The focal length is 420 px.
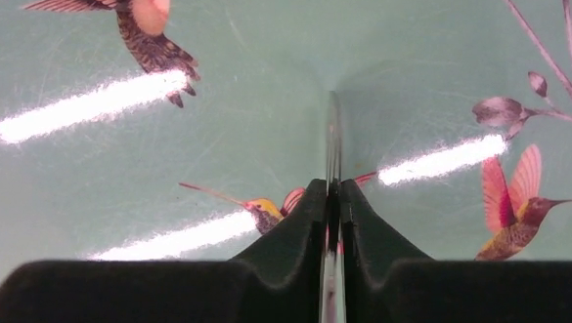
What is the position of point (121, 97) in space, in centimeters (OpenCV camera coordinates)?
(-5.9, -2.4, 16.0)

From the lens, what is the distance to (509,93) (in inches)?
6.12

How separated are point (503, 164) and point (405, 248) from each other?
105 millimetres

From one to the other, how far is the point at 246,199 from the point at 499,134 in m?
0.105

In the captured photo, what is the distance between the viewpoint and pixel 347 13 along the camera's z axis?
0.147m

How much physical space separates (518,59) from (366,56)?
2.35 inches

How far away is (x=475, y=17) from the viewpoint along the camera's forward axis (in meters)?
0.146

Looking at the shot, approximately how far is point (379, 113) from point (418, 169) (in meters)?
0.029

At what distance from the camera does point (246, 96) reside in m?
0.159

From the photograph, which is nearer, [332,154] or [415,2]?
[415,2]

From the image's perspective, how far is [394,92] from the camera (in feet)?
0.514

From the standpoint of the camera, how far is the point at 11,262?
18.5cm

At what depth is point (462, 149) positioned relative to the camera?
6.45 inches

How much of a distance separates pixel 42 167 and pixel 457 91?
0.527 ft

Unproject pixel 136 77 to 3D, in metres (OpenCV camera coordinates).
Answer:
(-0.053, -0.030, 0.158)

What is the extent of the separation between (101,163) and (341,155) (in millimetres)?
92

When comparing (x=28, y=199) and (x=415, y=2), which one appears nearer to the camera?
(x=415, y=2)

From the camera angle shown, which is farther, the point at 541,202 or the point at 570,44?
the point at 541,202

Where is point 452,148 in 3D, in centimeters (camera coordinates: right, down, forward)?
(6.7, -0.5, 16.4)

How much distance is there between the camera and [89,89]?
15.9 cm

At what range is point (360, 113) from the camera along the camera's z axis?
6.29 inches
